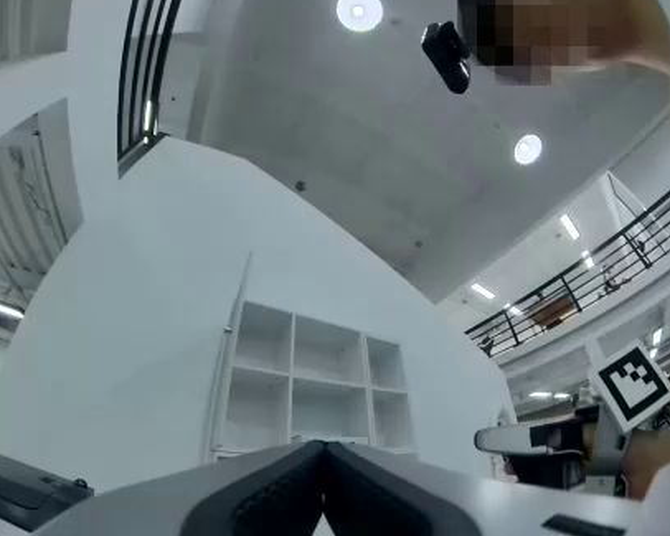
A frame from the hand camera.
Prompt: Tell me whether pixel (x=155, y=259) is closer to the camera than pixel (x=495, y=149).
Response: Yes

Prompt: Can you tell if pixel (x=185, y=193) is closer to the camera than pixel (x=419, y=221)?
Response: Yes

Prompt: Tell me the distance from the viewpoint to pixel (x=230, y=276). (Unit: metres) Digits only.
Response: 1.43

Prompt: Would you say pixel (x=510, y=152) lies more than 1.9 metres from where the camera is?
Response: Yes

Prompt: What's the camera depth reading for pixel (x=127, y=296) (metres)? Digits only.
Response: 1.03

